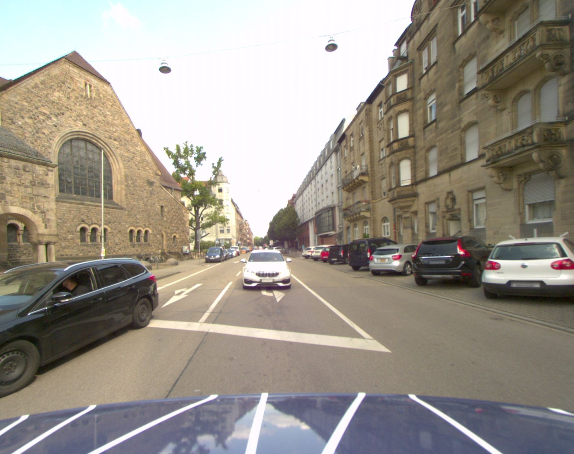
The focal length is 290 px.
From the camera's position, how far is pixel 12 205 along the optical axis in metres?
14.1

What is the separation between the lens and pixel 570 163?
11.8 metres

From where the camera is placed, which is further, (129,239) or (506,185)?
(129,239)

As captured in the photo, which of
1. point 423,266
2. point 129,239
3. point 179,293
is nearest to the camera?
point 423,266

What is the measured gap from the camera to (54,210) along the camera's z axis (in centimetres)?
1603

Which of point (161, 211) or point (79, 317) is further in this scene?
point (161, 211)

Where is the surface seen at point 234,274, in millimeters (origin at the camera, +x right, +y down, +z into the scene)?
(-3302, 2963, 17410)

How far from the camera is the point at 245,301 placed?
8.69 meters

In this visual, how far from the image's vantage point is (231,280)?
14.2 metres

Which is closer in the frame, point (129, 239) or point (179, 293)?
point (179, 293)

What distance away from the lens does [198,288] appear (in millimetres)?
11752

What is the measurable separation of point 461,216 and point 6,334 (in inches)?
784

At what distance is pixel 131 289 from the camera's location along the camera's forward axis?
17.4 ft

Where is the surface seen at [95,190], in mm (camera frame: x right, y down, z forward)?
(-18518, -3446, 26673)

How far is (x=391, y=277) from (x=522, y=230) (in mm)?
5978

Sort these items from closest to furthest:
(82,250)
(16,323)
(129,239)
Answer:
(16,323)
(82,250)
(129,239)

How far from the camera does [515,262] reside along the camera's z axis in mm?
7054

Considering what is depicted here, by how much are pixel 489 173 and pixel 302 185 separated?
67.0 metres

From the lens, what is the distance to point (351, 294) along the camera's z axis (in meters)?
9.95

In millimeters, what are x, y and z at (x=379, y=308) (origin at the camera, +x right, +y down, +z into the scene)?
(2431, 2183, 7676)

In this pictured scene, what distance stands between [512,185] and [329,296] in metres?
10.8

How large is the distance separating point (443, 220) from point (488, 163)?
5721 mm

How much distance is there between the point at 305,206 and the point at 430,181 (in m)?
56.1
